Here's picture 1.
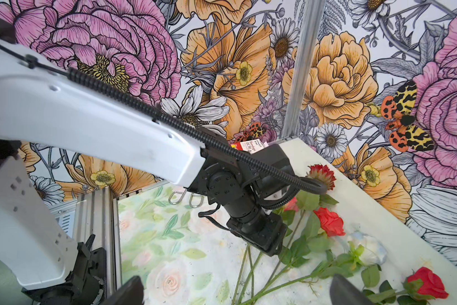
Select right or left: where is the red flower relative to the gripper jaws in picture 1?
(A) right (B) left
(A) right
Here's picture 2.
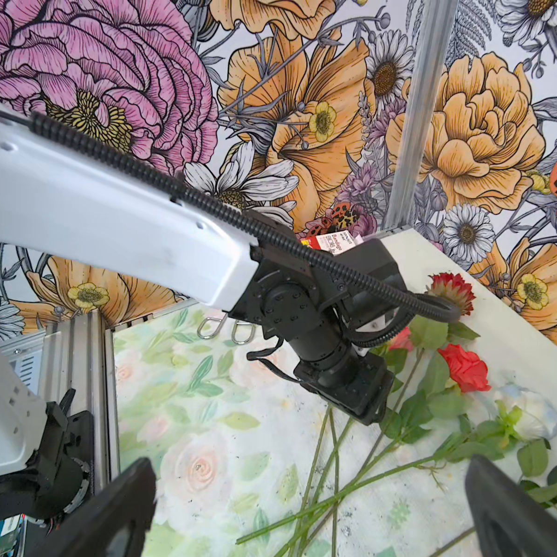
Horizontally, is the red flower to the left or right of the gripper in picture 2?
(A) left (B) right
(B) right
